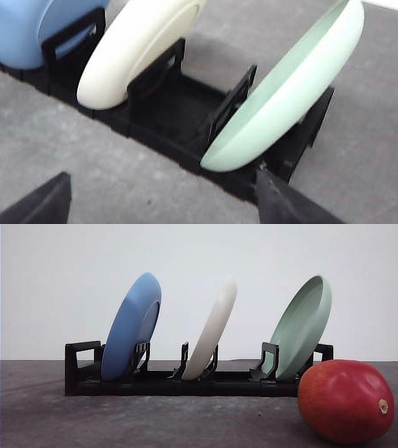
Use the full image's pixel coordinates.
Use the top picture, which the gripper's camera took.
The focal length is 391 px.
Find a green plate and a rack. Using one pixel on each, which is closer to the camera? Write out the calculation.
Green plate: at (286, 87), depth ≈ 26.5 cm
Rack: at (173, 112), depth ≈ 46.5 cm
Comparison: 26.5 < 46.5
Closer to the camera: green plate
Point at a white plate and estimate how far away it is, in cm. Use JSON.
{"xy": [148, 30], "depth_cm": 33.7}
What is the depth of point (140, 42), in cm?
33.9
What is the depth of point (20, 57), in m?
0.443
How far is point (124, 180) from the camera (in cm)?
39.9
